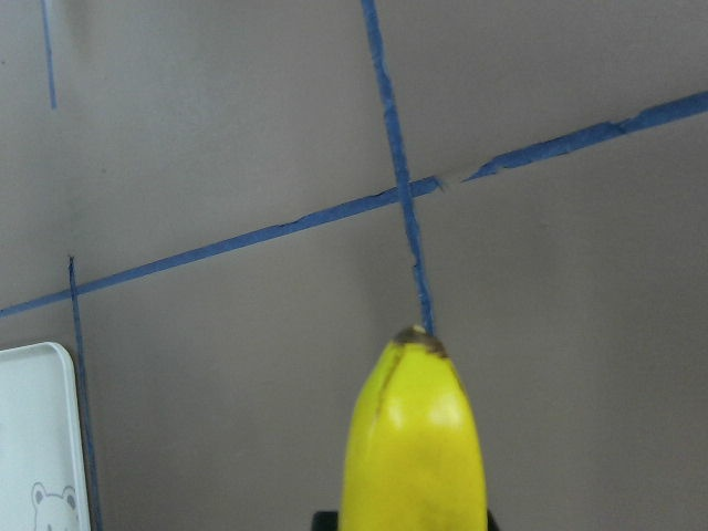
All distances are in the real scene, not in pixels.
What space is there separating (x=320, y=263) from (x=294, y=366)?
0.081m

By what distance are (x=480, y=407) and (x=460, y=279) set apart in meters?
0.079

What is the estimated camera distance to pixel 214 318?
43.3cm

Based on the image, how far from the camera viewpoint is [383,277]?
34.6 centimetres

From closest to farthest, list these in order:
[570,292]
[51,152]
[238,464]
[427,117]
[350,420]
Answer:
1. [570,292]
2. [427,117]
3. [350,420]
4. [238,464]
5. [51,152]

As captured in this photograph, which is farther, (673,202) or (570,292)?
(570,292)

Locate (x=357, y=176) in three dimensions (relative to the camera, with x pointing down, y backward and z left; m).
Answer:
(-0.061, -0.357, -0.002)

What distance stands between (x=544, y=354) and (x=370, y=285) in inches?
4.74

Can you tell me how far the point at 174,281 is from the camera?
0.460 m

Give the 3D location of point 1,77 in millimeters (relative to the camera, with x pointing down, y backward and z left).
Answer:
(-232, -634, 441)

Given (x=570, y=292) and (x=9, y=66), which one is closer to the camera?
(x=570, y=292)

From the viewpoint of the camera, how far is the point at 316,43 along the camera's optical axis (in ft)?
1.234

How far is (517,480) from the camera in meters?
0.299

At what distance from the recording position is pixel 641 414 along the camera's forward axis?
0.265m

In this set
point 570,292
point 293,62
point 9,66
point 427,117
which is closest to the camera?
point 570,292

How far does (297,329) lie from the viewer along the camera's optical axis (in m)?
0.385

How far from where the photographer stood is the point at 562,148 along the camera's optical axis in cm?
28.6

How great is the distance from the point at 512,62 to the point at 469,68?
1.04 inches

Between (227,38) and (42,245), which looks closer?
(227,38)

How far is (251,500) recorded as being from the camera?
410mm

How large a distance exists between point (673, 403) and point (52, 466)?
604 millimetres

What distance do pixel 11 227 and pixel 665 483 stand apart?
697 millimetres

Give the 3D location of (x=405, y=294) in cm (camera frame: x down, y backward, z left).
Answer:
(2.0, -33.7, -3.3)
